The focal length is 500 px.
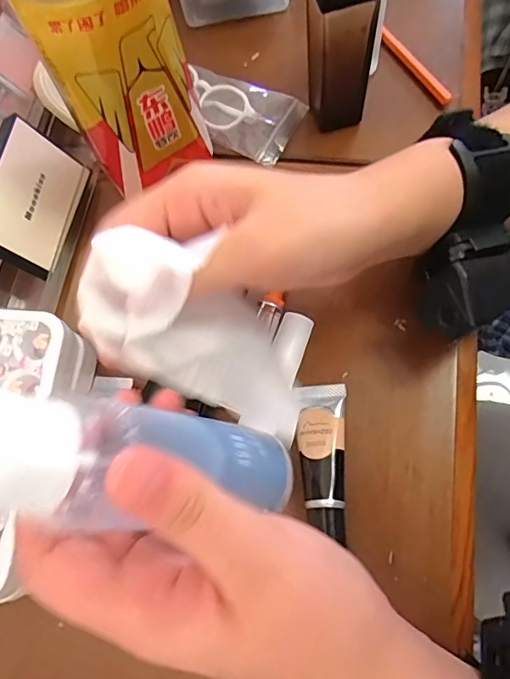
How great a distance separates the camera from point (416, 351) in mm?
281

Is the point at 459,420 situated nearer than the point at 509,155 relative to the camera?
No

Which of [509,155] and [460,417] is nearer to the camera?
[509,155]

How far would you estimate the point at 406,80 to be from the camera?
1.125 feet

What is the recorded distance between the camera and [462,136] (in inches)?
8.94

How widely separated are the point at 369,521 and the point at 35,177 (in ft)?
0.870

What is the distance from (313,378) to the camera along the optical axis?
10.83 inches

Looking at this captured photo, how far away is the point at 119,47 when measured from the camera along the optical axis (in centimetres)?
21.4

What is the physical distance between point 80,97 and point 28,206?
0.263 ft

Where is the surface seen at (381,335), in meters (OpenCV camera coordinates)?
(0.070, -0.003, 0.283)

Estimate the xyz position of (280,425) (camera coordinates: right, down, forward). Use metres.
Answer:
(0.010, 0.034, 0.205)

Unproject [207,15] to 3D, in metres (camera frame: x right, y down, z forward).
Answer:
(-0.037, -0.252, 0.379)

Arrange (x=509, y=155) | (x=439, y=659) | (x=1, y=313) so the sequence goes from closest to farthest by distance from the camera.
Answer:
(x=439, y=659), (x=509, y=155), (x=1, y=313)

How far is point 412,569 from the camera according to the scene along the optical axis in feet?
0.800

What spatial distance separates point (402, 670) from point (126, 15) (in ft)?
0.860

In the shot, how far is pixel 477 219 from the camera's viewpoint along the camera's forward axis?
0.772 feet

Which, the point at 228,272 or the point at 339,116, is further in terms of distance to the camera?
the point at 339,116

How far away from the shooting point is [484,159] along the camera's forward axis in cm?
22.3

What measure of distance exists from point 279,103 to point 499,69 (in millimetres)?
679

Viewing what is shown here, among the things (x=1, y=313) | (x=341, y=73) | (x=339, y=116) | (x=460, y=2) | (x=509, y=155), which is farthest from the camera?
(x=460, y=2)

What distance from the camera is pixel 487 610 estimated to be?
0.699 metres

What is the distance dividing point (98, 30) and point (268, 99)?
0.155 m

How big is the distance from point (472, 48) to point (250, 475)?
34.8 cm
